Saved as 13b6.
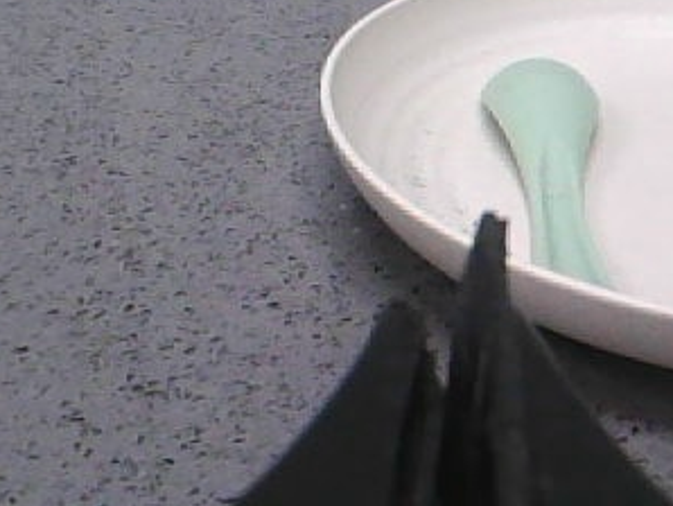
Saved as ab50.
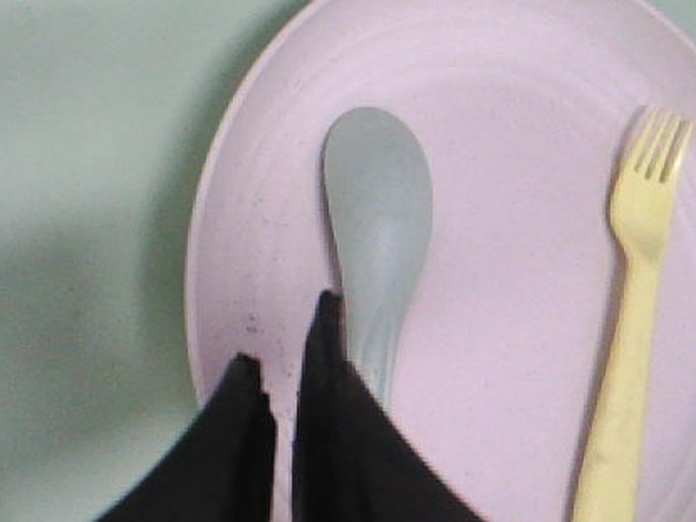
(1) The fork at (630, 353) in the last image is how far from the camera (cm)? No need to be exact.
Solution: Approximately 29 cm.
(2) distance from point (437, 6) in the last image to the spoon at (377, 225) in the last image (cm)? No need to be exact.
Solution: It comes to 7 cm.
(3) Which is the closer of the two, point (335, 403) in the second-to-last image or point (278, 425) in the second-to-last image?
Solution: Point (335, 403) in the second-to-last image, I think.
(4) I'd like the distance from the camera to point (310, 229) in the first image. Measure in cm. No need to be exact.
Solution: Close to 29 cm.
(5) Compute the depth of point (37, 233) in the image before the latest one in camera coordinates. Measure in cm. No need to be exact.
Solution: I'd say 29 cm.
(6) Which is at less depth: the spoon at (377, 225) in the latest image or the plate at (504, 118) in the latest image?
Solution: The spoon is closer to the camera.
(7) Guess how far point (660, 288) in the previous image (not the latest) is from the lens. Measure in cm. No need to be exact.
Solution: About 27 cm.
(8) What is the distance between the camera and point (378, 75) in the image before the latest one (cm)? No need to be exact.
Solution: About 33 cm from the camera.
